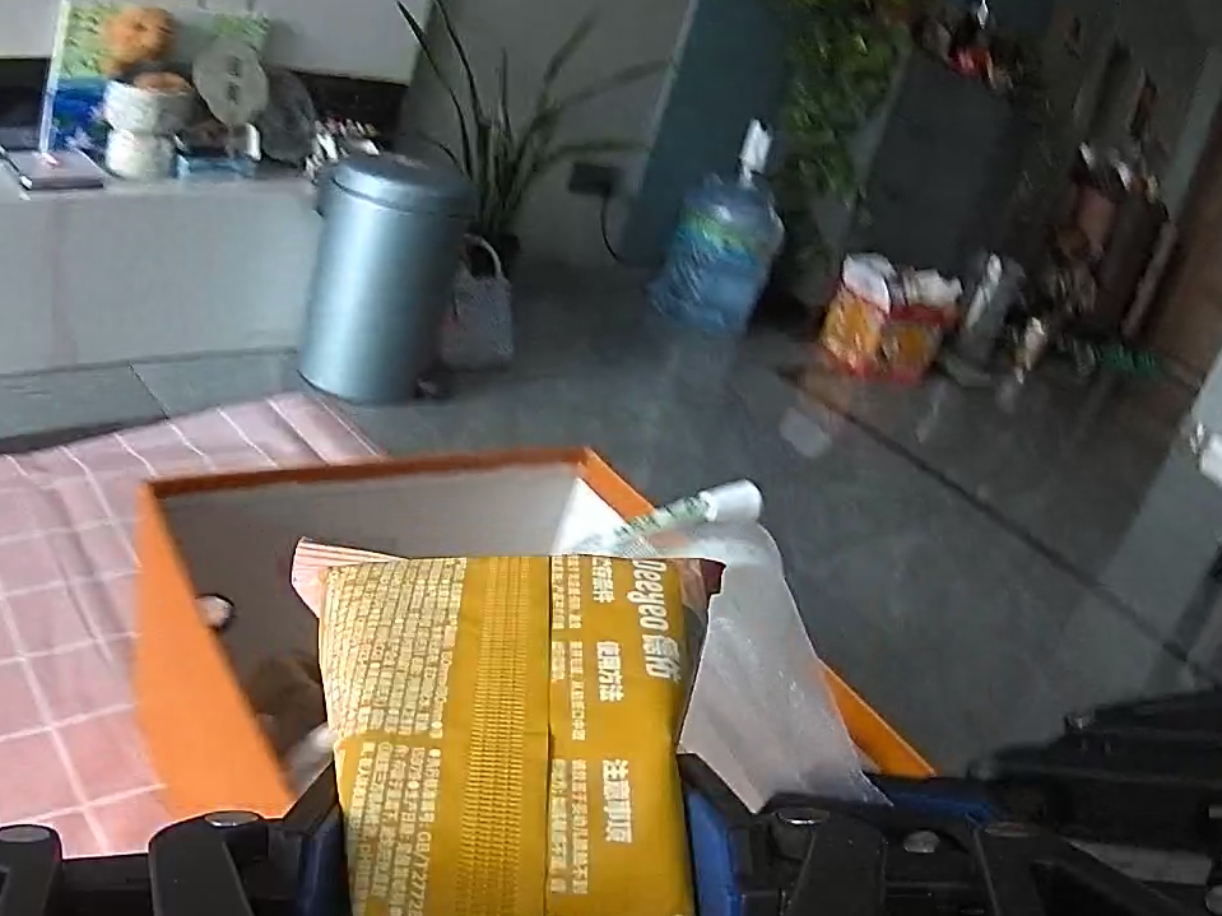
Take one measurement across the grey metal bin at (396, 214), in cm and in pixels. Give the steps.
Real span ≈ 22.9 cm
Edge pixels: (317, 264), (449, 294)
Span in the image = √((449 - 317)² + (294 - 264)²) = 135 px
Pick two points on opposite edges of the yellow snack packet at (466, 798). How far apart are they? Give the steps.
Real span ≈ 4.4 cm
Edge pixels: (339, 796), (680, 803)
Span in the image = √((680 - 339)² + (803 - 796)²) = 341 px
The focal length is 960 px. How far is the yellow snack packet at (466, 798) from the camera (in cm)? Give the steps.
Depth = focal length · real span / span in the image = 960 · 4.4 / 341 = 12.4 cm
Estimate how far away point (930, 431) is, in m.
2.357
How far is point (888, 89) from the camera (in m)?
2.250
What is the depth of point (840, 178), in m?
2.432
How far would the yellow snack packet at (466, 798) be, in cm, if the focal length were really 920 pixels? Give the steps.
Depth = focal length · real span / span in the image = 920 · 4.4 / 341 = 11.9 cm
